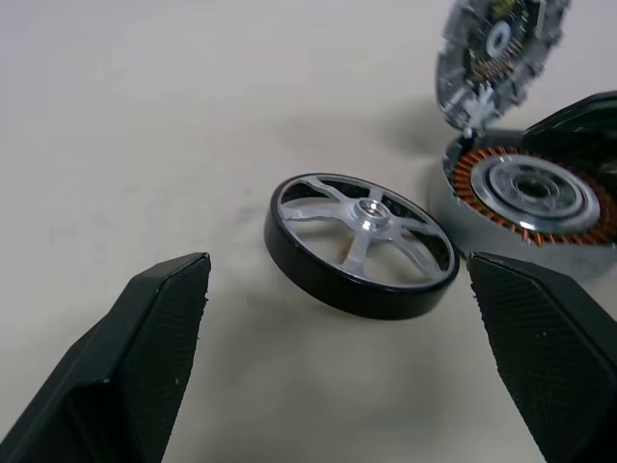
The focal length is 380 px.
The real-world distance between the housing near <526, 197> and the spot at pixel <473, 258> is approximately 10.6 centimeters.
The distance from the camera to the housing near <526, 197> comes out to 18.2 centimeters.
Comparing how far the spot at pixel <542, 193> and the spot at pixel <352, 229> are from the camera, the nearer is the spot at pixel <352, 229>.
The estimated depth of the spot at pixel <326, 182> from the camera is 17.7 centimeters.
Of the spot at pixel <473, 258> and the spot at pixel <592, 125>, the one nearer the lens is the spot at pixel <473, 258>.
Along the camera's viewing axis, the spot at pixel <426, 209> is 21.0 centimeters out.
Relative to the camera, the spot at pixel <506, 240> sits at a depth of 16.6 centimeters.
